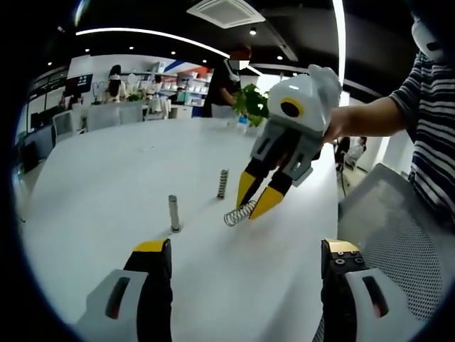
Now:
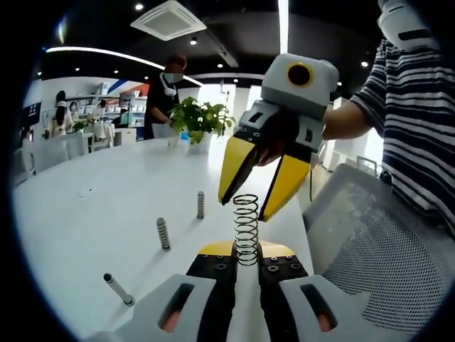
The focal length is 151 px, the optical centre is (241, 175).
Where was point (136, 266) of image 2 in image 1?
[190, 207]
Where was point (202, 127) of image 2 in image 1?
[261, 112]
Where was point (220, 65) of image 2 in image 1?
[279, 57]
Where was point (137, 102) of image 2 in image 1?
[194, 83]
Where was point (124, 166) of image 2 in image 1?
[184, 135]
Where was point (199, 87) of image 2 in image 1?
[258, 76]
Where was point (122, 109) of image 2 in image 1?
[179, 87]
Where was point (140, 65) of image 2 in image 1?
[198, 49]
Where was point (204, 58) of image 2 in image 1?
[263, 48]
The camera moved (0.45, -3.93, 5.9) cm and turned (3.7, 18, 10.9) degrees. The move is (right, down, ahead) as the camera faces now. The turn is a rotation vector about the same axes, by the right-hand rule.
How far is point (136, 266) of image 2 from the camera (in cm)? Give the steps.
Same point in image 1: (190, 207)
Lens distortion: too large to triangulate
Depth ≈ 14.8 cm
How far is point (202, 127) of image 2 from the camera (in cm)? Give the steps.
Same point in image 1: (261, 112)
Lens distortion: small
Corrected for the turn = (261, 112) rotated by (-3.7, -18, -10.9) degrees = (202, 124)
Disparity in y = 124 − 127 = -3 px, too small to triangulate
Depth ≈ 76.3 cm
